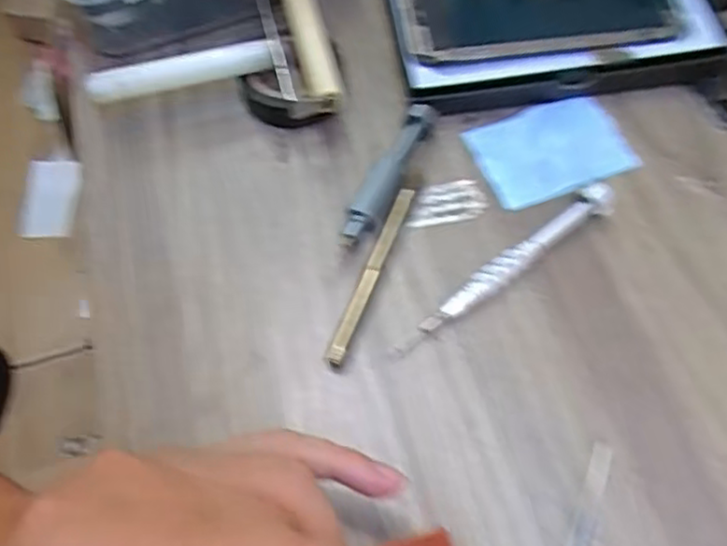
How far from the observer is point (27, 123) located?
1.344 metres

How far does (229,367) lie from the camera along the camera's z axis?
313 millimetres

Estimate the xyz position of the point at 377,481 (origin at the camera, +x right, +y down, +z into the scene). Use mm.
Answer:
(5, 74, 249)

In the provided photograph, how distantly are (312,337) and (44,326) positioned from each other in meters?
0.999

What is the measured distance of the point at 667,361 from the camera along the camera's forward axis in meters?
0.312

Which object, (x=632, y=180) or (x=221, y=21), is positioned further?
(x=221, y=21)

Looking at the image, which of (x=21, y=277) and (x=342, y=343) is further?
(x=21, y=277)

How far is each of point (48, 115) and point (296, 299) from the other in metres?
1.149

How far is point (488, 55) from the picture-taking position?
0.380m

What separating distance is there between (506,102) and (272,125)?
12.6 centimetres

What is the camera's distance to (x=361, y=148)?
0.365 m

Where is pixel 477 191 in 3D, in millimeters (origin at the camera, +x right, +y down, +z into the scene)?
(58, -41, 355)

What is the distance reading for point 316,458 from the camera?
248mm

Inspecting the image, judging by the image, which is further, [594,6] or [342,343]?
[594,6]

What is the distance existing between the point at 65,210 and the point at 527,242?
1.082 m

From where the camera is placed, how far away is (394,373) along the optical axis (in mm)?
312

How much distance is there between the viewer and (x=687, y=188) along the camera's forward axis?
1.145 ft

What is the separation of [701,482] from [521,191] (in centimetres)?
15.5

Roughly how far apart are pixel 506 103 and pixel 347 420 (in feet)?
0.618

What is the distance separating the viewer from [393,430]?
0.993ft

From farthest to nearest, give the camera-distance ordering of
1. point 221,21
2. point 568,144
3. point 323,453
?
point 221,21
point 568,144
point 323,453

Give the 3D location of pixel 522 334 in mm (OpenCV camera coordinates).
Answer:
(72, 28, 317)

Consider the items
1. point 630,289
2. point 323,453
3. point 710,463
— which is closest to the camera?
point 323,453
